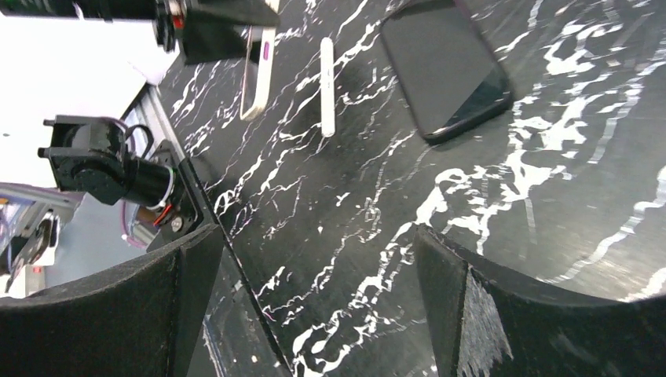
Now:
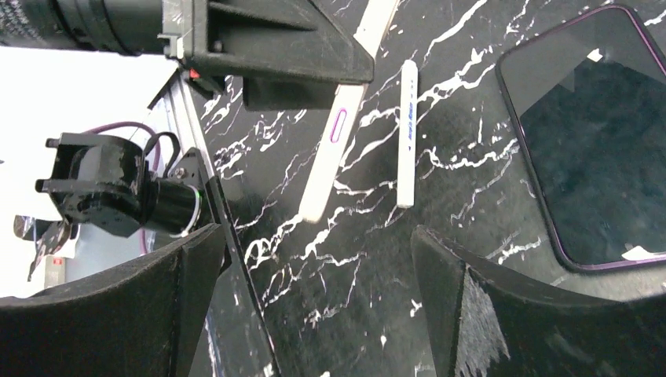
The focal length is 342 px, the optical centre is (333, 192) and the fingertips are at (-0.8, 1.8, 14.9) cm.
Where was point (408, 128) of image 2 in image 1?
[327, 82]
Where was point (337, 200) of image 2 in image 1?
[282, 146]
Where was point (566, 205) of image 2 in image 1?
[423, 98]
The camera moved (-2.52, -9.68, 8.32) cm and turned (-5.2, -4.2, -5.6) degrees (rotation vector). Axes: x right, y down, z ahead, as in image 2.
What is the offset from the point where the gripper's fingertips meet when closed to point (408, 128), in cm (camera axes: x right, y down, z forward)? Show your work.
Same point in image 1: (327, 82)
Lens distortion: small
Without the rotation = (327, 82) rotated by (5.2, 4.2, 5.6) degrees = (365, 48)
Disparity in y = 48 - 128 = -80 px
Pixels from centre = 48 - 192 = -144 px
Depth = (focal length * move down - pixels from centre * move ahead) / disparity = (342 * (-9.68) - (-144) * 8.32) / (-80) = (-3310.56 - (-1198.08)) / (-80) = -2112.48 / (-80) = 26.4 cm
Right of the camera = (x - centre x) * depth / focal length = (408 - 333) * 26.4 / 342 = 5.8 cm
Down from the camera = (y - centre y) * depth / focal length = (128 - 192) * 26.4 / 342 = -4.9 cm
From the fingertips = (right, down, depth) - fingertips = (5.8, -4.9, 26.4) - (-0.8, 1.8, 14.9) = (6.6, -6.7, 11.5) cm
Is that point where the fingertips would close? no
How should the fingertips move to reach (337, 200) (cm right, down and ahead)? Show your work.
Same point in image 1: (282, 146)
Lens distortion: small
Without the rotation = (282, 146) rotated by (5.2, 4.2, 5.6) degrees = (313, 111)
Disparity in y = 111 - 200 = -89 px
Pixels from centre = 111 - 192 = -81 px
Depth = (focal length * move down - pixels from centre * move ahead) / disparity = (342 * (-9.68) - (-81) * 8.32) / (-89) = (-3310.56 - (-673.92)) / (-89) = -2636.64 / (-89) = 29.6 cm
Right of the camera = (x - centre x) * depth / focal length = (337 - 333) * 29.6 / 342 = 0.3 cm
Down from the camera = (y - centre y) * depth / focal length = (200 - 192) * 29.6 / 342 = 0.7 cm
From the fingertips = (right, down, depth) - fingertips = (0.3, 0.7, 29.6) - (-0.8, 1.8, 14.9) = (1.1, -1.1, 14.7) cm
Is that point where the fingertips would close? no
